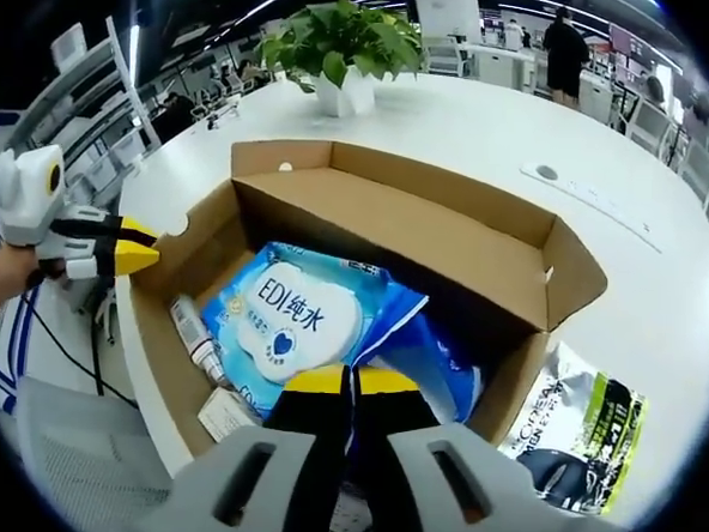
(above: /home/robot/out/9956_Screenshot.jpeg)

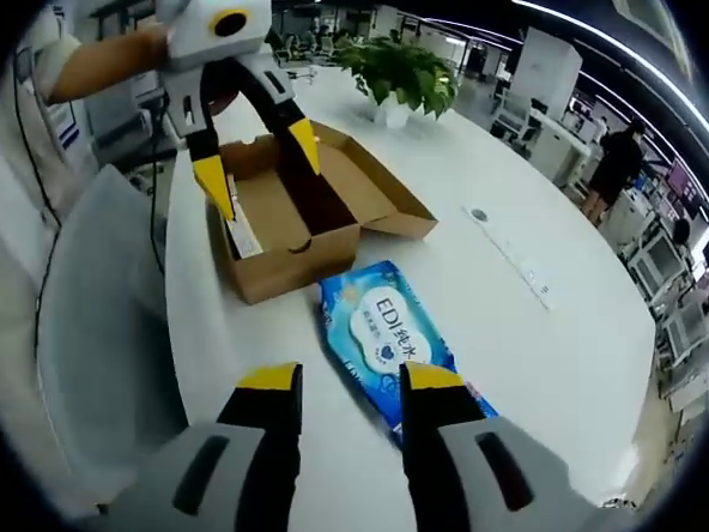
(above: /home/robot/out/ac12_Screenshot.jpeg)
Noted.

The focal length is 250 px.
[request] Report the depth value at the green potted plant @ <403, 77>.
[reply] 21.4 in
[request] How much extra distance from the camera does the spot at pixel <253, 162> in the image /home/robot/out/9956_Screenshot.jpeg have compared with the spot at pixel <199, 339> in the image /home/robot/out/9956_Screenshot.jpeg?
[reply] 2.4 in
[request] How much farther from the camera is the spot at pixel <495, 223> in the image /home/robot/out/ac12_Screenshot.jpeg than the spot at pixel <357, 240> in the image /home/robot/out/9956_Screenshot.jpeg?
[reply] 13.0 in
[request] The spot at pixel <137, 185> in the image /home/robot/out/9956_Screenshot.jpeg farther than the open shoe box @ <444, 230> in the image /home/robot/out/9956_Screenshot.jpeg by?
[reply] 19.2 in
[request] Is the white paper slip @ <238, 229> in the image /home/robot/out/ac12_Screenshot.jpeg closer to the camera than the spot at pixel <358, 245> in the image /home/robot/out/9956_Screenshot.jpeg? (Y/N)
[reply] N
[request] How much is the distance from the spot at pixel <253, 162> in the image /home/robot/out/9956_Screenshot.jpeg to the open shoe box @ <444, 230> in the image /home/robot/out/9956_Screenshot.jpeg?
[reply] 8.3 in
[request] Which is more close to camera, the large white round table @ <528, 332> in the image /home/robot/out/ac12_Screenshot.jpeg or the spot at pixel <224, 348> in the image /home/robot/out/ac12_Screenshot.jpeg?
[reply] the spot at pixel <224, 348> in the image /home/robot/out/ac12_Screenshot.jpeg
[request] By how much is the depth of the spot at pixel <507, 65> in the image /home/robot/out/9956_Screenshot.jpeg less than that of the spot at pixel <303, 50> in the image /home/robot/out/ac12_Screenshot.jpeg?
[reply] 94.5 in
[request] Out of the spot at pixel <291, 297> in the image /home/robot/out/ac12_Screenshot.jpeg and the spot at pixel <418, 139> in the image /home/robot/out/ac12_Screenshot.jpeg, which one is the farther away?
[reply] the spot at pixel <418, 139> in the image /home/robot/out/ac12_Screenshot.jpeg
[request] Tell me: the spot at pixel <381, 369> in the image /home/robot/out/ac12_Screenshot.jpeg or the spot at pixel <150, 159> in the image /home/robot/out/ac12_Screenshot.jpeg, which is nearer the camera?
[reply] the spot at pixel <381, 369> in the image /home/robot/out/ac12_Screenshot.jpeg
